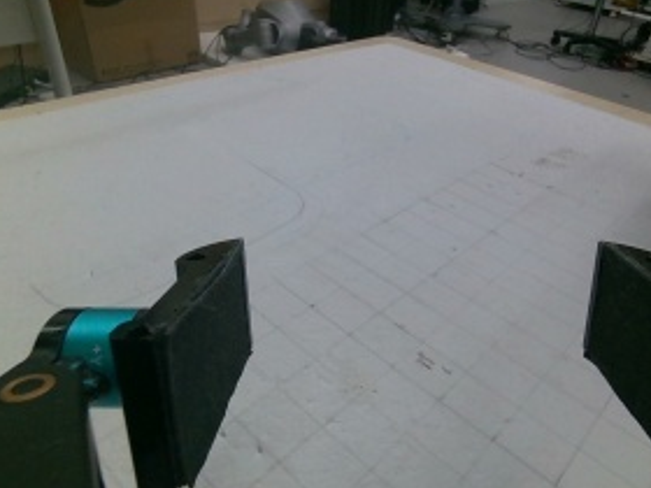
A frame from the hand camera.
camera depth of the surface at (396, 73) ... 549 mm
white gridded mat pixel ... (389, 203)
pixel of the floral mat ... not in the image
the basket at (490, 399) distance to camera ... basket not found
